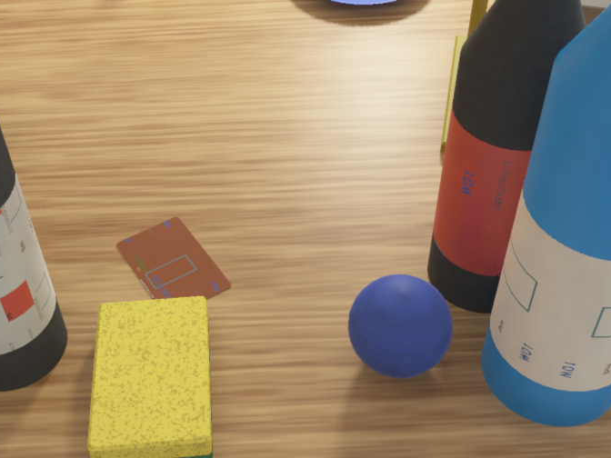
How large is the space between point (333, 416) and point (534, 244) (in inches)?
6.93

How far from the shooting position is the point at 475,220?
55.4cm

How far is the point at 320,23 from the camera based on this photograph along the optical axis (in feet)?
2.837

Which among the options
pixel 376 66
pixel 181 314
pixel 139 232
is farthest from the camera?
pixel 376 66

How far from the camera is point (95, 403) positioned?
0.532 meters

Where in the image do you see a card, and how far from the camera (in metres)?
(173, 263), 0.644 metres

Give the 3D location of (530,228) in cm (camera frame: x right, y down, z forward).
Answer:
(11.9, 0.0, 46.5)

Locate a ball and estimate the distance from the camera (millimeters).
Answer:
[400,326], 530 millimeters

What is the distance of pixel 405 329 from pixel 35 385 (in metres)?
0.247

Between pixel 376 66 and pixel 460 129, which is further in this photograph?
pixel 376 66

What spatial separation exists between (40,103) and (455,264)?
41.4 centimetres

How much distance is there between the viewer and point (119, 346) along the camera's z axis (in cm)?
56.1

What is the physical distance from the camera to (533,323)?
19.58 inches

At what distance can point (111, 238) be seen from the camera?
66.2 centimetres

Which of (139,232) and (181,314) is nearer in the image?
(181,314)

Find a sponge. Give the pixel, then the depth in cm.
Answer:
(152,381), 54.3 cm

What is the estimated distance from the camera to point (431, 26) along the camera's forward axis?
85.9 cm

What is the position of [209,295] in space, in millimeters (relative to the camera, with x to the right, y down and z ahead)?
(-69, 48, 622)

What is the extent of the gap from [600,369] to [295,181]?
292 millimetres

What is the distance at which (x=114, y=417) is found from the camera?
52.5cm
